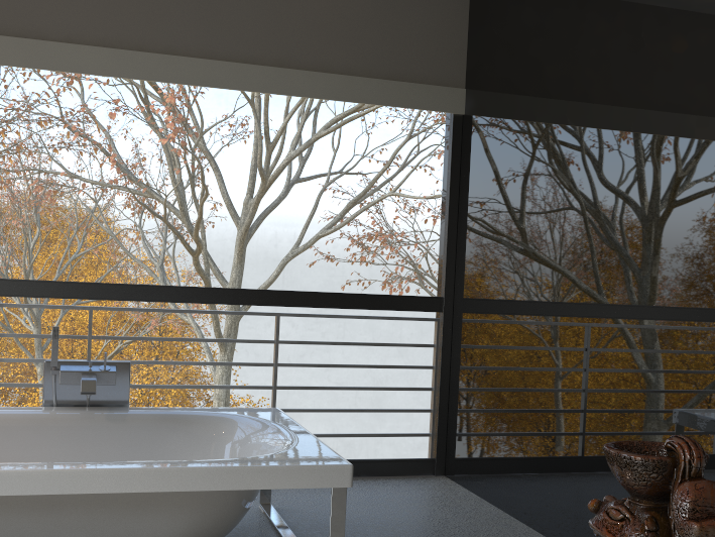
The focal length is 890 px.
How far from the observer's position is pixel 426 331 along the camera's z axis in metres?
7.37

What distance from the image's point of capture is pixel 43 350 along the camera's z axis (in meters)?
33.9

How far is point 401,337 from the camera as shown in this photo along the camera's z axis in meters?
7.27

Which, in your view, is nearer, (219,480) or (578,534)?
(219,480)

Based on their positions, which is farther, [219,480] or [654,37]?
[654,37]

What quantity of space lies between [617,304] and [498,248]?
1.18m

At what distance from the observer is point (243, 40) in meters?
5.00

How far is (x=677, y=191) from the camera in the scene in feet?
11.1

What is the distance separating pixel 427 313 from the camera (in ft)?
24.3

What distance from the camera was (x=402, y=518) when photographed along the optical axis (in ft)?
14.4

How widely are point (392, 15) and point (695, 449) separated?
4.78 meters

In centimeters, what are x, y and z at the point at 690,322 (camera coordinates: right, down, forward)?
(122, 20, 328)

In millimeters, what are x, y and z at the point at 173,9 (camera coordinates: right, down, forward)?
(-996, -1403, 4890)

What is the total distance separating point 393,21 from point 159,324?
29.6 m

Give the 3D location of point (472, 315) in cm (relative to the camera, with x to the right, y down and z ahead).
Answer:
(66, 27, 512)

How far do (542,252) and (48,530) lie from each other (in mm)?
2549

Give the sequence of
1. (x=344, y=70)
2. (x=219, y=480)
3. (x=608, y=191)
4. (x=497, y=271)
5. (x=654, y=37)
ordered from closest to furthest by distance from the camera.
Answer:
(x=219, y=480) → (x=654, y=37) → (x=608, y=191) → (x=497, y=271) → (x=344, y=70)

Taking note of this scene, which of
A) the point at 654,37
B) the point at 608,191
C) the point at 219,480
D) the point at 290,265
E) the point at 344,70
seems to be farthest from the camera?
the point at 290,265

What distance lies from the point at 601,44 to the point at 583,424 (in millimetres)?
1673

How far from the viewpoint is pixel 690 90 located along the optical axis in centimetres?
336

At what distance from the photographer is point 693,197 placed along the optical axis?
130 inches

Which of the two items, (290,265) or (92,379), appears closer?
(92,379)

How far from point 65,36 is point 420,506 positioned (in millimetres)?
3086
